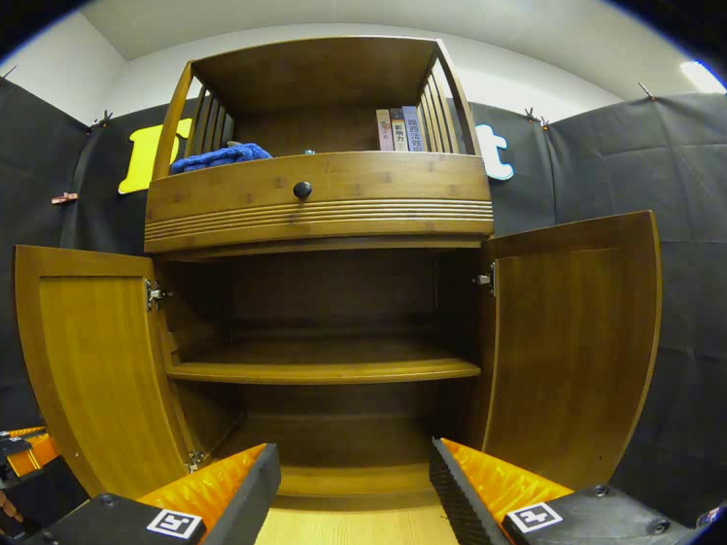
[request] Tell me how far into the scene the spot at pixel x=242, y=387 sits, measured from the camera.
[reply] Approximately 81.4 cm.
[request] Depth reading at the spot at pixel x=122, y=320?
[reply] Approximately 34.1 cm.
[request] Would you say the spot at pixel x=509, y=136 or the spot at pixel x=95, y=378 is farther from the camera?
[reply] The spot at pixel x=509, y=136.
[request] What distance separates the spot at pixel x=225, y=168 from the camera?
[reply] Approximately 44.4 cm.
[request] How far off is the spot at pixel x=557, y=324 from whoever took this picture?
[reply] Approximately 30.4 cm.
[request] Checking: how far is the spot at pixel x=95, y=378 from the spot at pixel x=242, y=387?
[reply] Approximately 60.9 cm.
[request] The spot at pixel x=340, y=339 — depth?
[reply] Approximately 76.7 cm.
